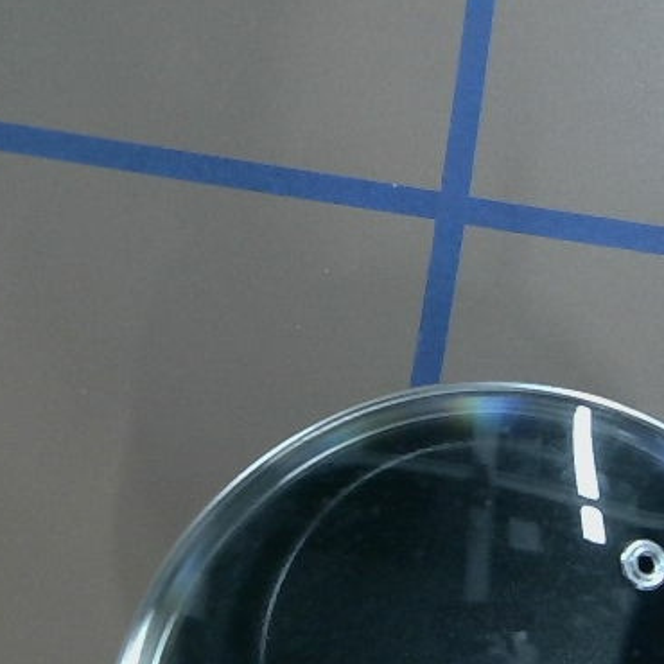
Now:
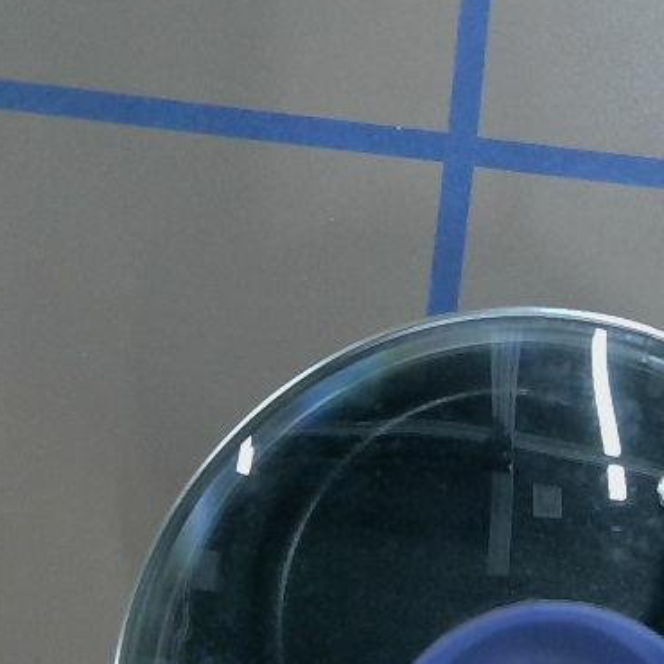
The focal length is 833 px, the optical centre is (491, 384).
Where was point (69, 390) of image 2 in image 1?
[68, 425]
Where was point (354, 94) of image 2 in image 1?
[353, 151]
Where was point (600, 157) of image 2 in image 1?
[586, 220]
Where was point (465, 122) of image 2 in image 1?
[458, 182]
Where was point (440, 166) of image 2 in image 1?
[432, 223]
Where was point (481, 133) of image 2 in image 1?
[473, 193]
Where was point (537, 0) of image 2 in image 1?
[531, 68]
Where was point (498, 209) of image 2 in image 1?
[486, 266]
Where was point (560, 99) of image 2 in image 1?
[550, 163]
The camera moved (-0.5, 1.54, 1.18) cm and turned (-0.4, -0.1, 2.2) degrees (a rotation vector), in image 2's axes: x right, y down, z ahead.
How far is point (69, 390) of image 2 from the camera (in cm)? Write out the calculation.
Same point in image 1: (68, 425)
Lens distortion: small
Corrected for the turn = (68, 425) rotated by (0.4, 0.1, -2.2) degrees = (72, 435)
Parallax in y = 435 - 390 = 45 px
Pixels from centre = 435 - 384 = 51 px
Depth = (focal length × move down - pixels from centre × move ahead) / parallax = (833 × 1.54 - 51 × 1.18) / 45 = (1282.82 - 60.18) / 45 = 1222.64 / 45 = 27.2 cm
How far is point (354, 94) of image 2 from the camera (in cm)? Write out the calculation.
Same point in image 1: (353, 151)
Lens distortion: small
Corrected for the turn = (353, 151) rotated by (0.4, 0.1, -2.2) degrees = (345, 150)
Parallax in y = 150 - 94 = 56 px
Pixels from centre = 150 - 384 = -234 px
Depth = (focal length × move down - pixels from centre × move ahead) / parallax = (833 × 1.54 - (-234) × 1.18) / 56 = (1282.82 - (-276.12)) / 56 = 1558.94 / 56 = 27.8 cm
